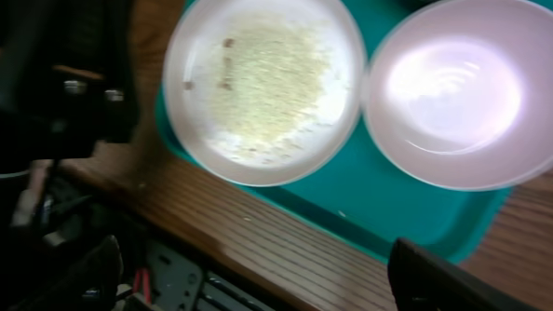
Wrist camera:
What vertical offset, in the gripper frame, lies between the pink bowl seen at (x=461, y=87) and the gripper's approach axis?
up: 0.6 in
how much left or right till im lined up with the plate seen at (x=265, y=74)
right: 0.4 in
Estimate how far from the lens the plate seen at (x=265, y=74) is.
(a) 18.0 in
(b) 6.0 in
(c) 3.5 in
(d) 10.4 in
d
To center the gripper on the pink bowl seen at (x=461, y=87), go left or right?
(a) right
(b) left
a
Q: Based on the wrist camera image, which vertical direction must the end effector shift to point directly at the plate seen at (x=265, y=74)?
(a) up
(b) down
a
